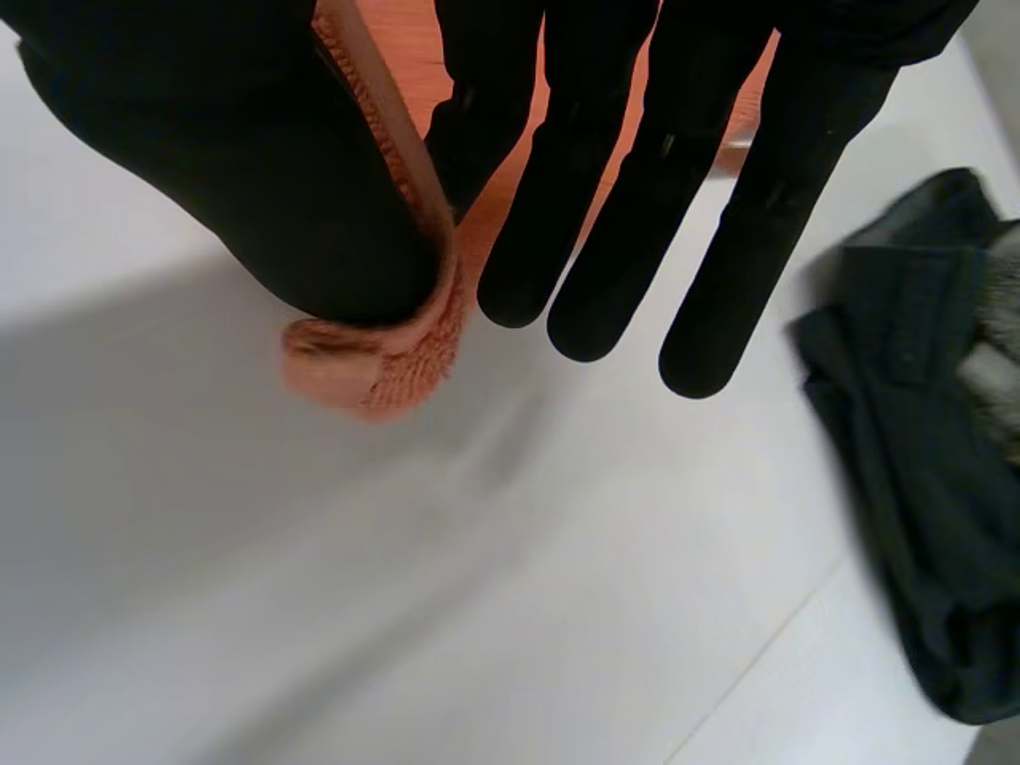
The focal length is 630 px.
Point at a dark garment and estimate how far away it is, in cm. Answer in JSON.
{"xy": [883, 351], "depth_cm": 26.9}
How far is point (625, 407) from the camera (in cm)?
24.7
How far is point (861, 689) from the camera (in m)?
0.283
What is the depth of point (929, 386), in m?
0.258
